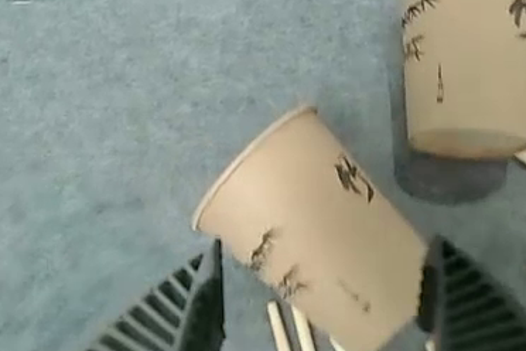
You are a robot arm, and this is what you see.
Verify: width of the tan paper cup > 10 cm? -> Nope.
Can u tell how long the tan paper cup is
[centimetres] -> Around 8.7 cm long.
how far away is the tan paper cup from the camera in this shot
[centimetres] -> The camera is 23.0 cm from the tan paper cup.
